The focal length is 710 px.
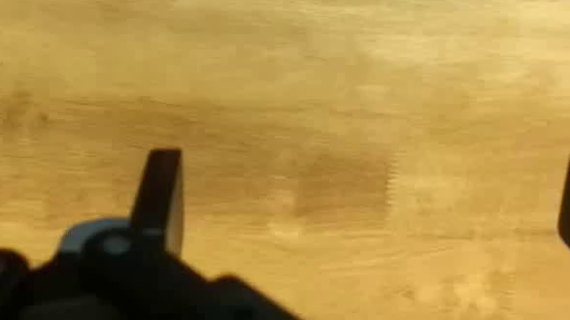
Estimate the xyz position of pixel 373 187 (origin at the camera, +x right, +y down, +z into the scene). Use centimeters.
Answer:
(5.2, 1.6, 43.4)

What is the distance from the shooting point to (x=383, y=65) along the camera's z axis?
1.378ft

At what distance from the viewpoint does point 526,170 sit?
0.452 metres

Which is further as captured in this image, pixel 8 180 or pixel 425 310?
pixel 425 310

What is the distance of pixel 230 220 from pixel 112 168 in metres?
0.075

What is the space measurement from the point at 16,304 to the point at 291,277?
1.110 ft

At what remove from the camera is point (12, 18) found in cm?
36.9

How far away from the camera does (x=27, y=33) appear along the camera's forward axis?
0.373 m

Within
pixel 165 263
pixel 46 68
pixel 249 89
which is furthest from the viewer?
pixel 249 89

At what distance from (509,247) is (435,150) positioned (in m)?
0.080

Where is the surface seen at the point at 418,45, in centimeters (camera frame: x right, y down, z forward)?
(7.8, -6.8, 42.2)

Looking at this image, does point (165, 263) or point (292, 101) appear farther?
point (292, 101)

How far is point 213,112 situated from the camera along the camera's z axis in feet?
1.325

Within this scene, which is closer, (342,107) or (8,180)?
(8,180)

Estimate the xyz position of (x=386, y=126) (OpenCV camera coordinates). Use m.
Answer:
(0.060, -0.020, 0.428)

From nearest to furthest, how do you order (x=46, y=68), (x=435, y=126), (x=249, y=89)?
(x=46, y=68) < (x=249, y=89) < (x=435, y=126)

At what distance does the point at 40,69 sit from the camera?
0.378 meters

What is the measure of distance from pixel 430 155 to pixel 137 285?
35.0 cm

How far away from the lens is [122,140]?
1.298ft

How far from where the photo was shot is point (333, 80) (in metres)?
0.415

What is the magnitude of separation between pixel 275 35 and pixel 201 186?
0.318 feet

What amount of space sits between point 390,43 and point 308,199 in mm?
104

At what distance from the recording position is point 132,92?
39.1 cm
